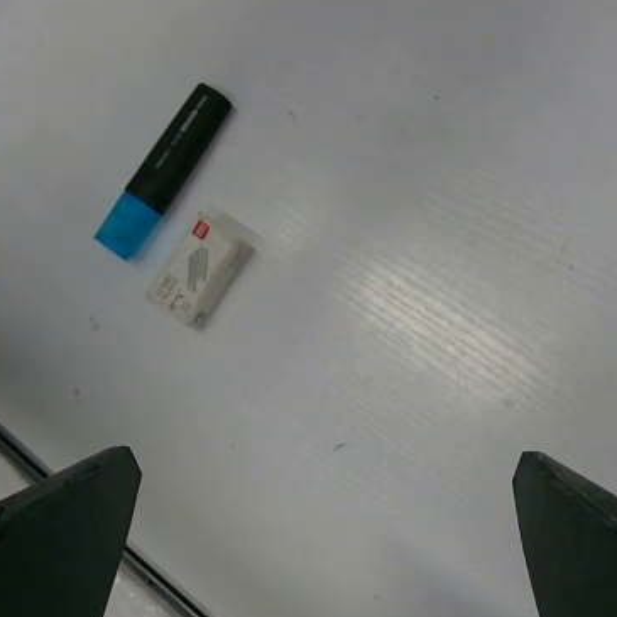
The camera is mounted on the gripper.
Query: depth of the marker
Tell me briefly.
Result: I'd say 360 mm.
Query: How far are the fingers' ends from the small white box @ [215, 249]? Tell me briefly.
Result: The small white box is 220 mm away.
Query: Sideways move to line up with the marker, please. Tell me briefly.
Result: Around 105 mm left.
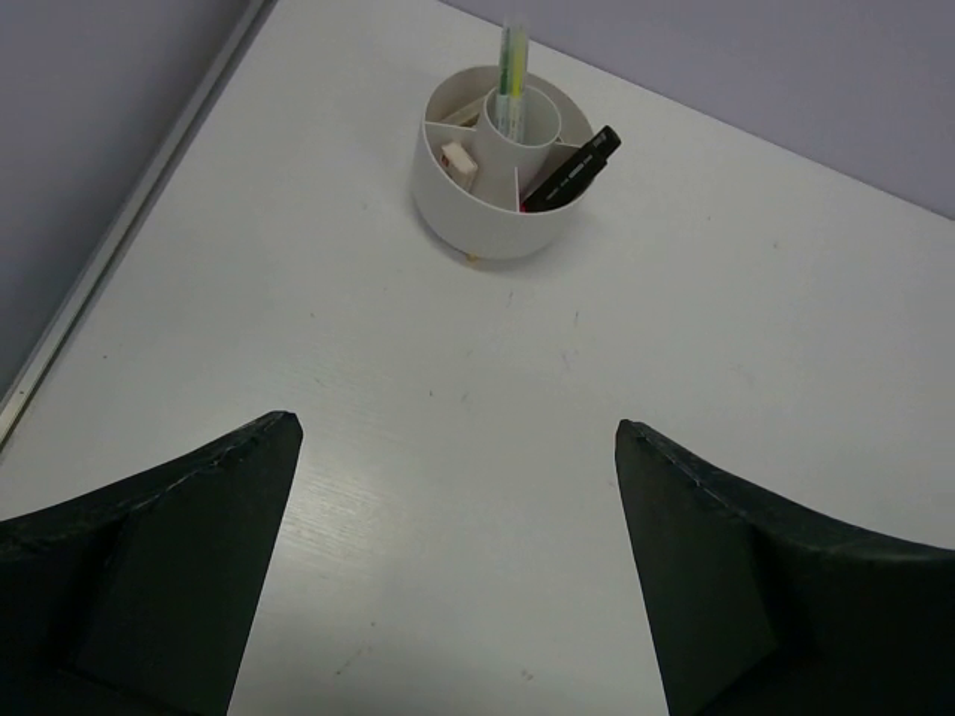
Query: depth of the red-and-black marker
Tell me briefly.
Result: I'd say 461 mm.
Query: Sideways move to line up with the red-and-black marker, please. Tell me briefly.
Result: Around 75 mm right.
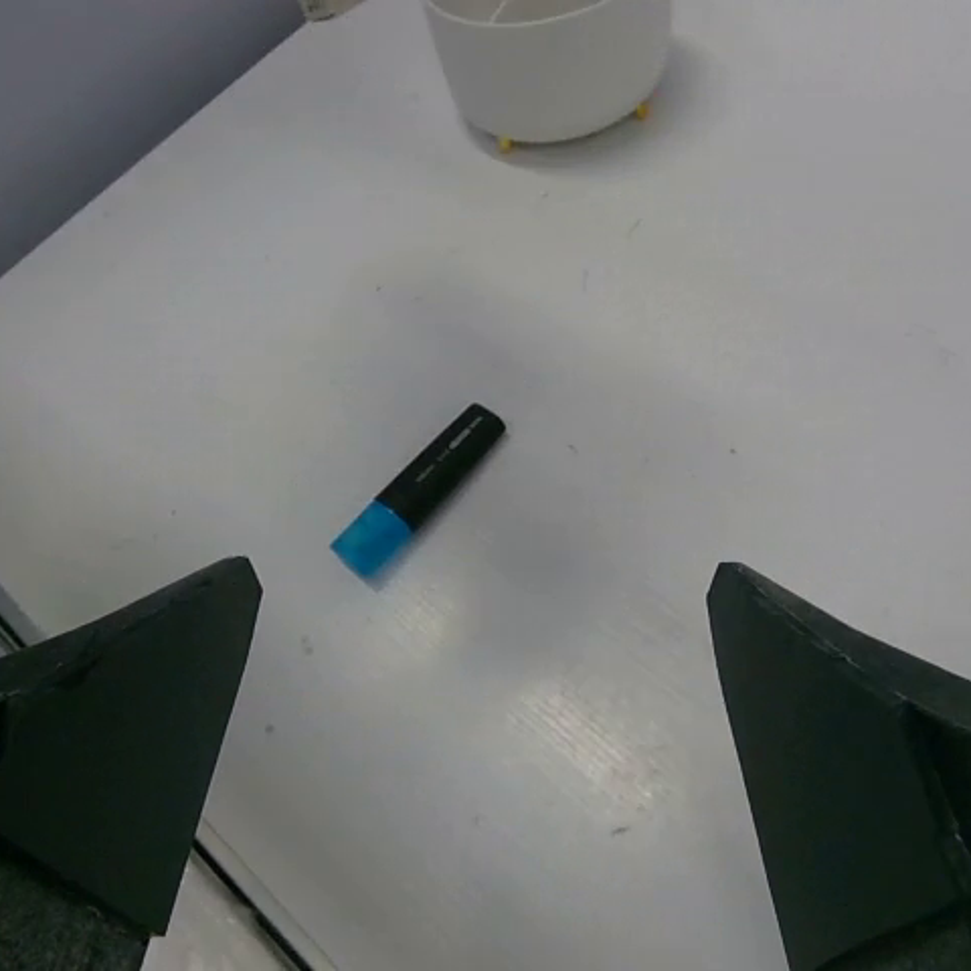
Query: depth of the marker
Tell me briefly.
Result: I'd say 387 mm.
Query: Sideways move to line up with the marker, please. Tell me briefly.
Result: Around 40 mm left.
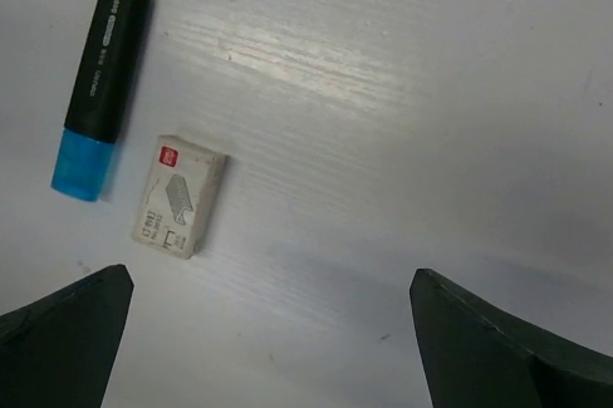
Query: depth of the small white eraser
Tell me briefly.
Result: I'd say 229 mm.
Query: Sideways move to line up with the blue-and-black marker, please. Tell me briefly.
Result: Around 87 mm left.
